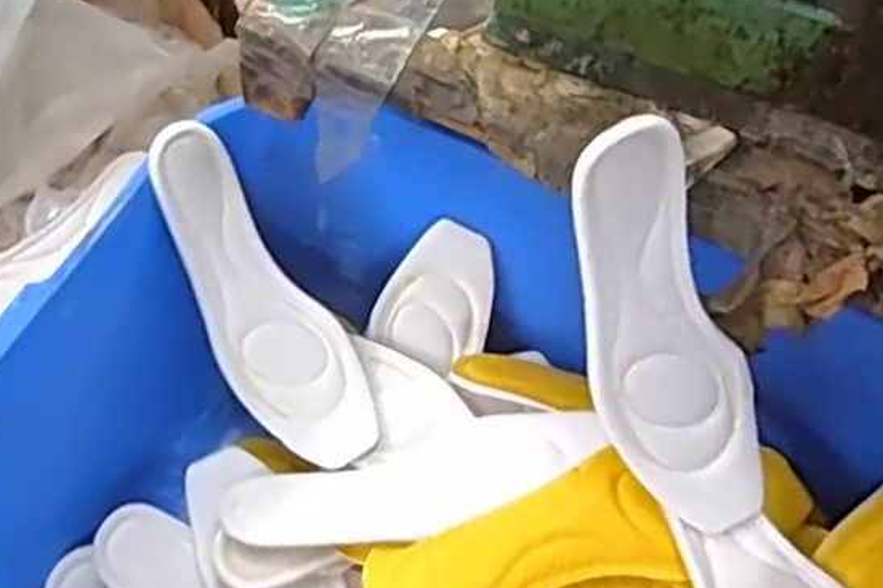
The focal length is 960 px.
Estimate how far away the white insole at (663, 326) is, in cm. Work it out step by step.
Endpoints: (596, 136), (717, 535)
True size: about 21.1 cm
Size in the image = sqrt((717 - 596)^2 + (535 - 136)^2) = 417 px
Distance = focal length * true size / size in the image = 960 * 21.1 / 417 = 48.6 cm
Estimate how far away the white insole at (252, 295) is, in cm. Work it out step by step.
Endpoints: (152, 144), (361, 457)
True size: about 24.6 cm
Size in the image = sqrt((361 - 152)^2 + (457 - 144)^2) = 376 px
Distance = focal length * true size / size in the image = 960 * 24.6 / 376 = 62.8 cm
